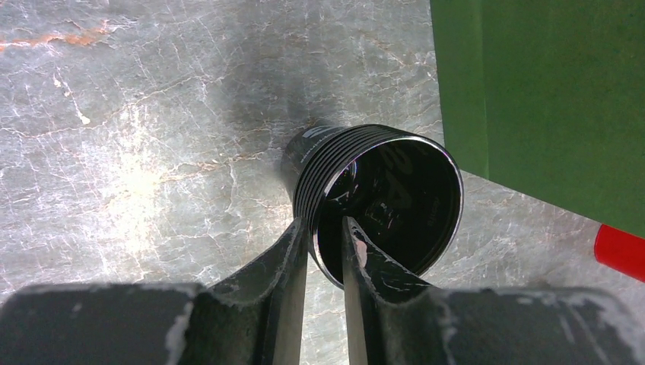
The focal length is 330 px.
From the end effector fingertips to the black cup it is 9.2 cm.
